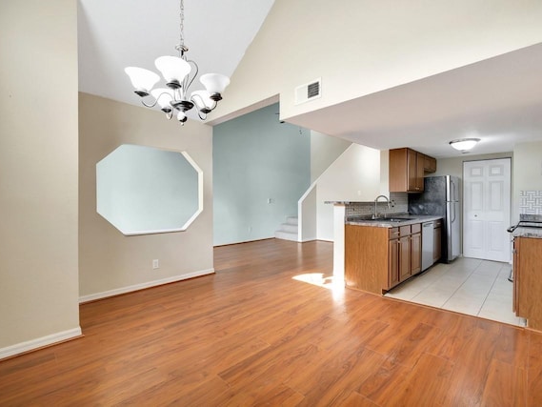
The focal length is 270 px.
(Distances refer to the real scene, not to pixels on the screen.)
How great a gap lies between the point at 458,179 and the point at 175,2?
5.45 m

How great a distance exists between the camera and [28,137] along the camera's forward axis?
222 centimetres

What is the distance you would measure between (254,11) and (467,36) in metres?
2.26

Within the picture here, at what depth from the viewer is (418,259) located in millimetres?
3897

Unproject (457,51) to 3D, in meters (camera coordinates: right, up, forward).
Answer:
(1.28, 1.04, 1.77)

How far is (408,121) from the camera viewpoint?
2996mm

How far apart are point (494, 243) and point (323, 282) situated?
11.9ft

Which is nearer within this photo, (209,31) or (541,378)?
(541,378)

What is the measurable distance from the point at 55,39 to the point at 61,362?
8.48 feet

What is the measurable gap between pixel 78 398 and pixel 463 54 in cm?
328

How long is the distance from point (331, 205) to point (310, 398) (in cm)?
615

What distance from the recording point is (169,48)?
3.10 metres

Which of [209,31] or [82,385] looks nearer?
[82,385]

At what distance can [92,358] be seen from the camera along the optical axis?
2.08m

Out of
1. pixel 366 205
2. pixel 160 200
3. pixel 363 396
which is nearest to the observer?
pixel 363 396

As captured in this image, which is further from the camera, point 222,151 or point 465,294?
point 222,151

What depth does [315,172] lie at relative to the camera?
8.66m

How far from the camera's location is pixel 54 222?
234cm

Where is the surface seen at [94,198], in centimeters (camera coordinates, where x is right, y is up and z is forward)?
(-205, 6, 322)

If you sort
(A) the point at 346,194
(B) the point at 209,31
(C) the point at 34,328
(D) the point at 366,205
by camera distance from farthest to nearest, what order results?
(A) the point at 346,194 > (D) the point at 366,205 > (B) the point at 209,31 > (C) the point at 34,328

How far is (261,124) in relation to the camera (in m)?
7.50

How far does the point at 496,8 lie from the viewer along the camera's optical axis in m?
1.64

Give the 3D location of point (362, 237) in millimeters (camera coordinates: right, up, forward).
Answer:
(1220, -455, 3490)
